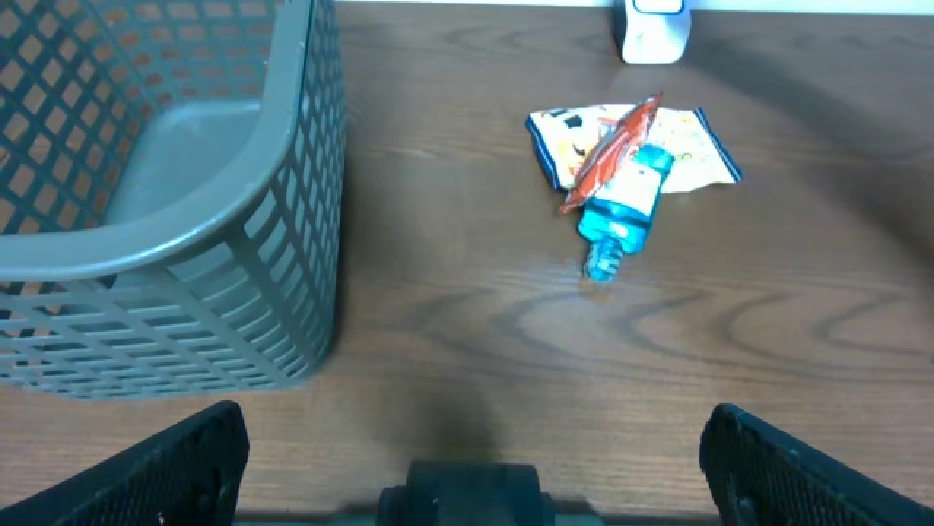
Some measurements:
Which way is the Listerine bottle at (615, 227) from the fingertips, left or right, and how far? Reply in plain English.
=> Laterally, the Listerine bottle at (615, 227) lies away from the gripper tips by 14.5 centimeters right.
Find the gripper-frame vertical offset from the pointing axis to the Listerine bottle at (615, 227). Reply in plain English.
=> The up/down move of the end effector in its own frame that lines it up with the Listerine bottle at (615, 227) is 10.4 centimeters down.
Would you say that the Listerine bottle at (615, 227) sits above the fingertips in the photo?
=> Yes.
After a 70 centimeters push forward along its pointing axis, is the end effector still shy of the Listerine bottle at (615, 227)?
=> no
